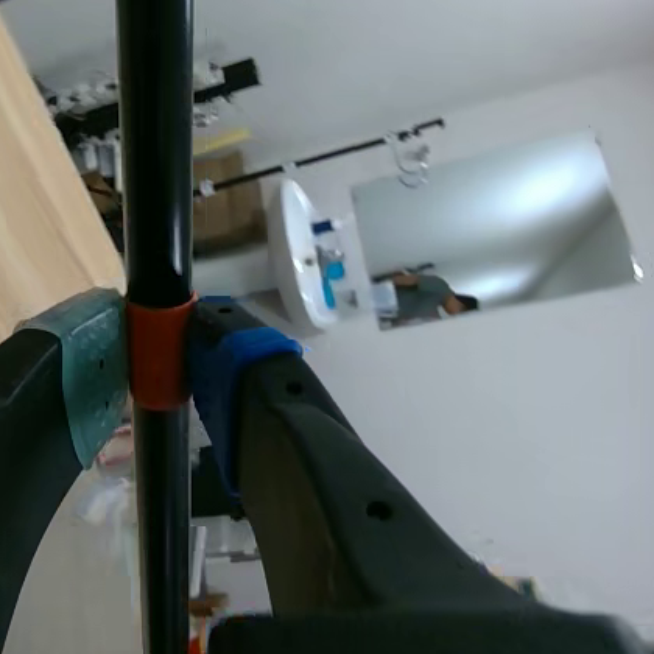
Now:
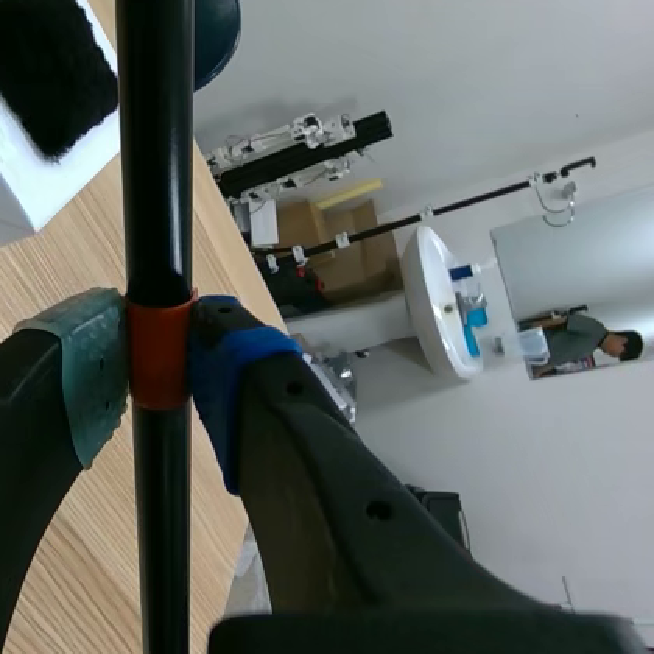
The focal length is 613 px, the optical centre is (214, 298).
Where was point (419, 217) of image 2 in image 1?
[281, 168]
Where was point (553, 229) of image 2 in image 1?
[408, 189]
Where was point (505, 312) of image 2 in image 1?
[360, 266]
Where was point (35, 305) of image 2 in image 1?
out of view
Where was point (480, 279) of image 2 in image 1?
[339, 234]
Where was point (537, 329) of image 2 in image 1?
[388, 283]
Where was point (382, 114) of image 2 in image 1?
[249, 61]
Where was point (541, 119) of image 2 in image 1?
[401, 80]
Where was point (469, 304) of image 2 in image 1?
[328, 258]
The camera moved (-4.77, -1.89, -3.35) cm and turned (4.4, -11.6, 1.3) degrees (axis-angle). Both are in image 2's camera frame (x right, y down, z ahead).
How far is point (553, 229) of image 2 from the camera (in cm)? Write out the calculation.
Same point in image 1: (408, 189)
Lens distortion: small
With the camera's turn undone = (408, 189) rotated by (-4.4, 11.6, -1.3) degrees = (551, 223)
Parallax in y = 223 - 229 = -6 px, too small to triangulate
Estimated depth: about 236.7 cm
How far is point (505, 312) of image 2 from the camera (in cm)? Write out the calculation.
Same point in image 1: (360, 266)
Lens distortion: small
With the camera's turn undone = (360, 266) rotated by (-4.4, 11.6, -1.3) degrees = (499, 308)
Parallax in x = 499 - 505 = -6 px, too small to triangulate
Estimated depth: about 237.8 cm
